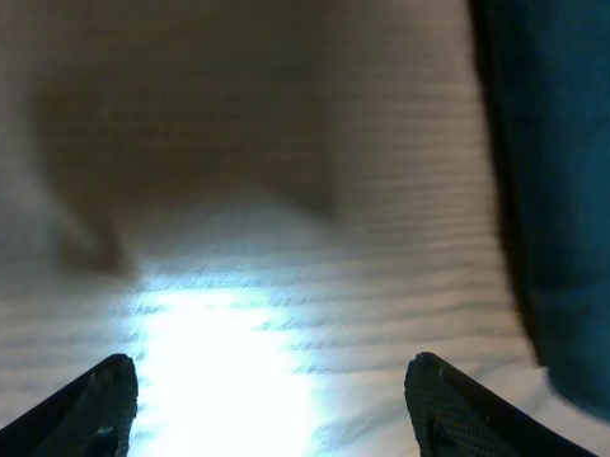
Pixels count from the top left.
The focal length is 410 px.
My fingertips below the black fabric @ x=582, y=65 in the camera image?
Yes.
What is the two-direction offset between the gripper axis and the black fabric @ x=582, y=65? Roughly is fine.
The gripper should go 9 centimetres right and 6 centimetres up.
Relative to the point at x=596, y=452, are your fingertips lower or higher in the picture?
The fingertips are higher in the picture.
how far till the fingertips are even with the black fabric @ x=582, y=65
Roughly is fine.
I'd say 6 centimetres.
